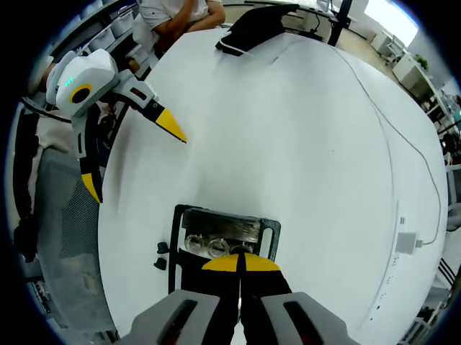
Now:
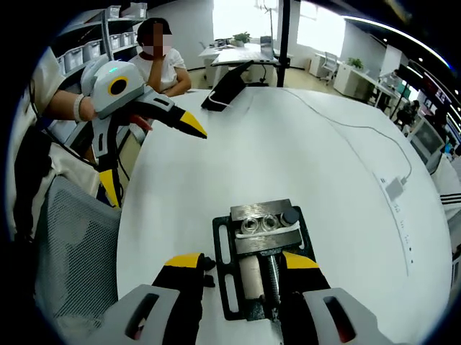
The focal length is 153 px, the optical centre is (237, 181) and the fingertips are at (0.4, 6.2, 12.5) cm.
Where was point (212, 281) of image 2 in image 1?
[165, 265]
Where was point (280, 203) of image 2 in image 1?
[243, 224]
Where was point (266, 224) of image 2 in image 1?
[214, 249]
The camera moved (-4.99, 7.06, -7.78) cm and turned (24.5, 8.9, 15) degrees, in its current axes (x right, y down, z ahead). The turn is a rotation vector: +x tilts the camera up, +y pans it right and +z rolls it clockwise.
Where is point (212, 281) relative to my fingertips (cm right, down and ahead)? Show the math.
Same point in image 1: (165, 265)
Lens distortion: too large to triangulate
Depth ~ 16.6 cm
Right of the camera ~ -3.3 cm
Down from the camera ~ 13.0 cm
Offset = (right, down, depth) - fingertips = (-3.3, 13.0, 16.6) - (0.4, 6.2, 12.5) = (-3.7, 6.8, 4.1) cm
Between the fingers? no
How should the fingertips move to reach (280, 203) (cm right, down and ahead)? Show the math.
Same point in image 1: (243, 224)
Lens distortion: small
Corrected for the turn = (243, 224) rotated by (-24.5, -8.9, -15) degrees = (241, 309)
Shift in y = 309 - 203 = 106 px
Pixels from centre = 309 - 181 = 128 px
Depth = (focal length * move down - pixels from centre * move ahead) / shift = (153 * 7.06 - 128 * (-7.78)) / 106 = (1080.18 - (-995.84)) / 106 = 2076.02 / 106 = 19.6 cm
Right of the camera ~ 5.7 cm
Down from the camera ~ 2.8 cm
Offset = (right, down, depth) - fingertips = (5.7, 2.8, 19.6) - (0.4, 6.2, 12.5) = (5.3, -3.4, 7.1) cm
Between the fingers? no
